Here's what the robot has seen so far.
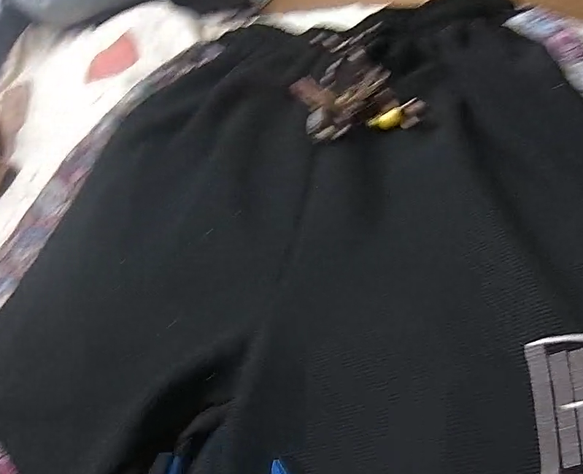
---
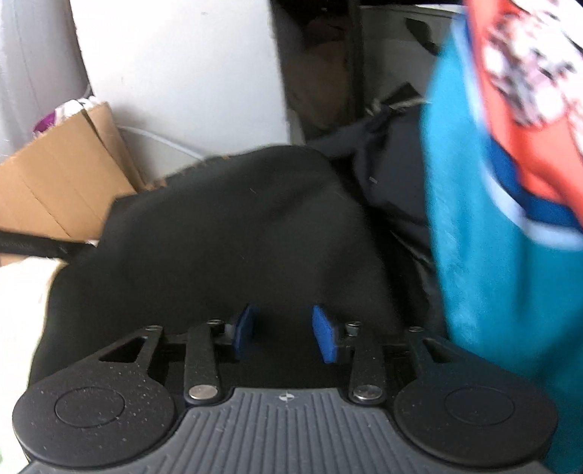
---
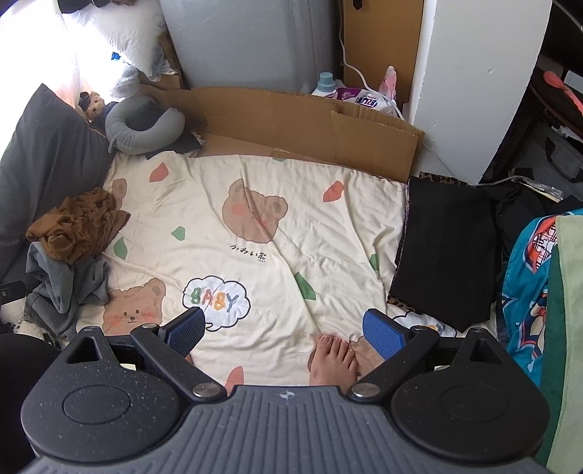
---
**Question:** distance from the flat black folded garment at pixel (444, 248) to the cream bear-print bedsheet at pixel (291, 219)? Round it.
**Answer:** 39 centimetres

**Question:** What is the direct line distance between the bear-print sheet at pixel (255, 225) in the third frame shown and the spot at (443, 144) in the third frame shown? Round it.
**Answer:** 54 centimetres

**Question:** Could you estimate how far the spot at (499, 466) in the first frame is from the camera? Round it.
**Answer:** 21 centimetres

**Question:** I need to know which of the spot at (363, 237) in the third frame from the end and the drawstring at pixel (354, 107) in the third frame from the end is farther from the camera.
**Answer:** the drawstring at pixel (354, 107) in the third frame from the end

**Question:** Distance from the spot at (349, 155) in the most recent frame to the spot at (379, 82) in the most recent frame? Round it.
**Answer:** 34 centimetres

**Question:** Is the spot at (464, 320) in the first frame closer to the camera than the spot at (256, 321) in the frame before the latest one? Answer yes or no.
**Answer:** no

